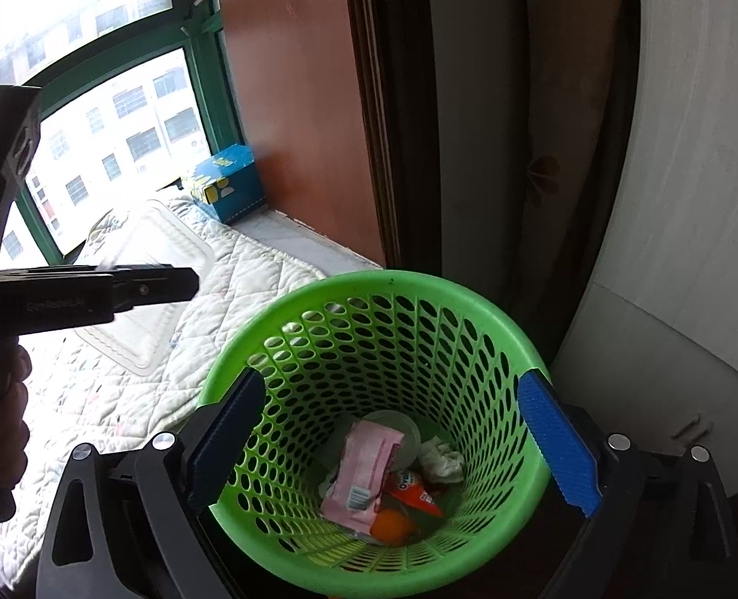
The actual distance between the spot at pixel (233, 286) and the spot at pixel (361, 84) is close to 30 cm.
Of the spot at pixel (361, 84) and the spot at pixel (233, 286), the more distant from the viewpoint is the spot at pixel (233, 286).
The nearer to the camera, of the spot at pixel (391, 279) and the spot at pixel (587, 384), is the spot at pixel (391, 279).
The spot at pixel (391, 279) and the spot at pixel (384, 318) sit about 5 cm from each other.
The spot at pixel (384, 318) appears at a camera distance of 34 cm.
